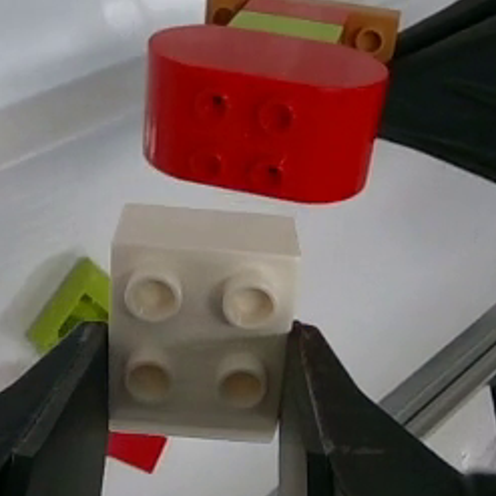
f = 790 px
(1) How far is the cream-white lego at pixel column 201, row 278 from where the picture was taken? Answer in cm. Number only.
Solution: 13.3
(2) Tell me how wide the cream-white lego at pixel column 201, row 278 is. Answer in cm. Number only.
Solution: 3.1
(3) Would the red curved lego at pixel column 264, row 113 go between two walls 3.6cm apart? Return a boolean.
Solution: False
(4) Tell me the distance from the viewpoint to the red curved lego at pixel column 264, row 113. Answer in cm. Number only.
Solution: 19.2
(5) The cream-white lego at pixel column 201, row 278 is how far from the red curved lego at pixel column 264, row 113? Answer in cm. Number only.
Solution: 7.2
